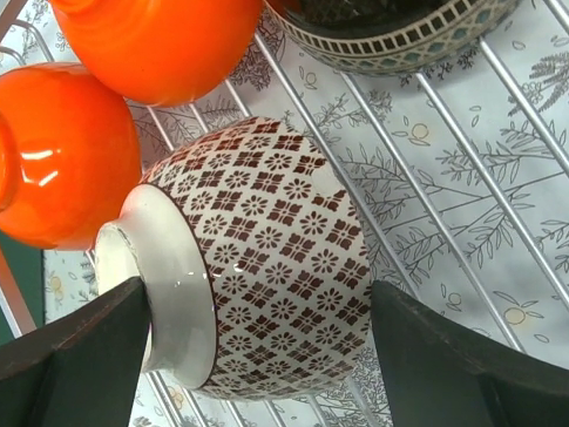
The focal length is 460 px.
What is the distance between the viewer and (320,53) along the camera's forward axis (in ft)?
0.57

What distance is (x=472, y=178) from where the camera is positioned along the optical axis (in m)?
0.22

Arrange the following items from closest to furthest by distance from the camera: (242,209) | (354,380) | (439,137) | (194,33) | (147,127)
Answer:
(242,209)
(194,33)
(439,137)
(354,380)
(147,127)

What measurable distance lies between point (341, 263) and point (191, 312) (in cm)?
4.5

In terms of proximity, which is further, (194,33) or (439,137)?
(439,137)

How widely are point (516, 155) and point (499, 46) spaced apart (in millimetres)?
48

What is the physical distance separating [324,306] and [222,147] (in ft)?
0.19

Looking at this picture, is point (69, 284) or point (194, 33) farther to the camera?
point (69, 284)

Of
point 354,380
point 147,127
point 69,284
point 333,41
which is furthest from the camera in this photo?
point 69,284

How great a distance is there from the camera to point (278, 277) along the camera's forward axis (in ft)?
0.42

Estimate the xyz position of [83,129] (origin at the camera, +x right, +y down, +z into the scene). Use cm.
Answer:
(-10.0, -4.2, 22.5)

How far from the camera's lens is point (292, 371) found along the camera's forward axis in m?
0.14

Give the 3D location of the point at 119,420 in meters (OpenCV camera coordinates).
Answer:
(-0.043, 0.053, 0.114)

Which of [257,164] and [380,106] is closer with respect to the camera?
[257,164]

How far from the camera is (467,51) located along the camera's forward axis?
21.2 centimetres

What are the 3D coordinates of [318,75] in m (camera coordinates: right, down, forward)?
(0.018, -0.072, 0.245)

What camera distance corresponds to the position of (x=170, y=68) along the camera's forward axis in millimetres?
202

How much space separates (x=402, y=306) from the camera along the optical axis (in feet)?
0.38

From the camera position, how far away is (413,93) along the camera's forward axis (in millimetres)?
225

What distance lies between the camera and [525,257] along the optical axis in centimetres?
20.9

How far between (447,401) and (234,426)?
0.805ft

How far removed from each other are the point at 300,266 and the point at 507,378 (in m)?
0.07

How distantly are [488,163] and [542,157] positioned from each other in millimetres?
21
